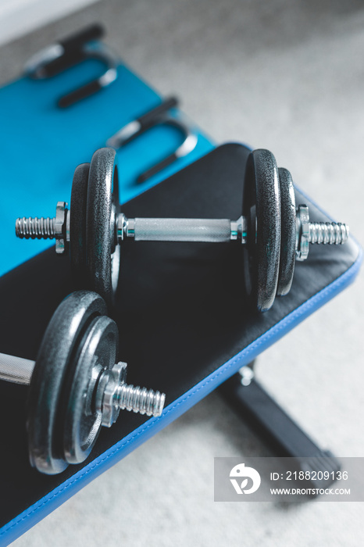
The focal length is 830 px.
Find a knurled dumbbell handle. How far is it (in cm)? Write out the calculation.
Pixel: (180, 229)
Opposite edges: (123, 229), (238, 230)
Size in pixels = √((238 - 123)² + (230 - 229)²) = 115 px
Physical size ≈ 12.7 cm
Depth = focal length · physical size / size in pixels = 830 · 12.7 / 115 = 91.7 cm
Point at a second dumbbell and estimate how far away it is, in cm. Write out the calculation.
Pixel: (252, 230)
Opposite edges: (18, 223), (346, 233)
Size in pixels = √((346 - 18)² + (233 - 223)²) = 328 px
Physical size ≈ 33.8 cm
Depth = focal length · physical size / size in pixels = 830 · 33.8 / 328 = 85.5 cm
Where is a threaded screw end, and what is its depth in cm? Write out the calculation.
Pixel: (140, 400)
Opposite edges: (116, 394), (163, 405)
Size in pixels = √((163 - 116)² + (405 - 394)²) = 48 px
Physical size ≈ 4.7 cm
Depth = focal length · physical size / size in pixels = 830 · 4.7 / 48 = 81.3 cm
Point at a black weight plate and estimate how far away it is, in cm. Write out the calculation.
Pixel: (55, 378)
Opposite edges: (36, 467), (76, 292)
Size in pixels = √((76 - 36)² + (467 - 292)²) = 180 px
Physical size ≈ 16.3 cm
Depth = focal length · physical size / size in pixels = 830 · 16.3 / 180 = 75.2 cm
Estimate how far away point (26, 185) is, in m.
1.20
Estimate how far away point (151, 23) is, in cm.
163.0
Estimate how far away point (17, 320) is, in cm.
94.0
